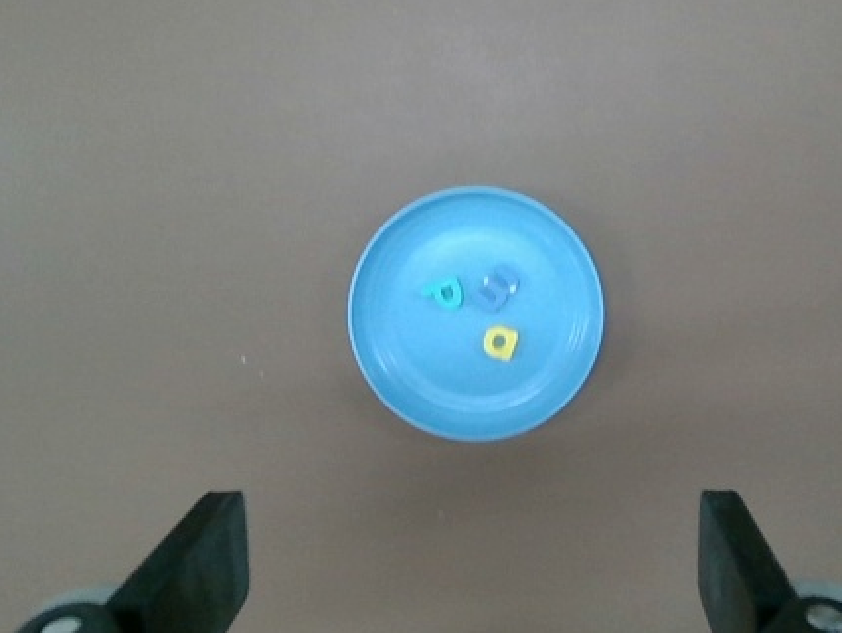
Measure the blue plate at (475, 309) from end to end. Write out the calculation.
True size ≈ 19.8 cm
Endpoints: (348, 314), (603, 314)
Size in pixels = 603 − 348 = 255 px
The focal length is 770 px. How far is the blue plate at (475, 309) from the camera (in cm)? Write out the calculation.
Depth = focal length × true size / size in pixels = 770 × 19.8 / 255 = 59.8 cm
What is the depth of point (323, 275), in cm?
61.3
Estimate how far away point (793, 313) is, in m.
0.619
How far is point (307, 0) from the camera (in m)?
0.603
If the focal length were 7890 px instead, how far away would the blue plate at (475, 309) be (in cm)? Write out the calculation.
Depth = focal length × true size / size in pixels = 7890 × 19.8 / 255 = 612.6 cm
